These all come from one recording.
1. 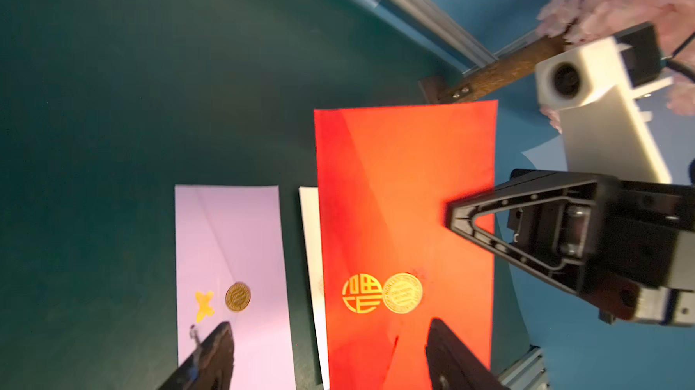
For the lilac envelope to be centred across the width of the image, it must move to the right.
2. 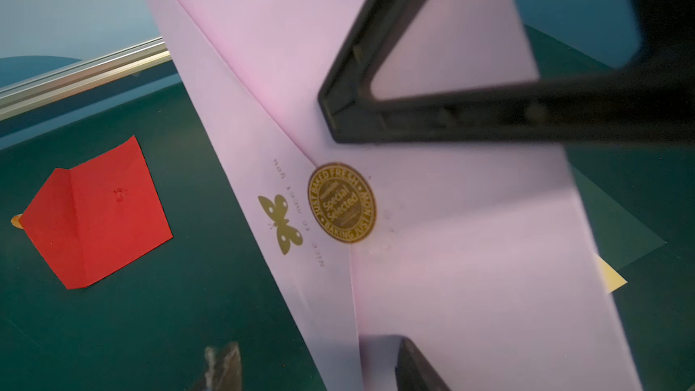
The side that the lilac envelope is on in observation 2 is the right.
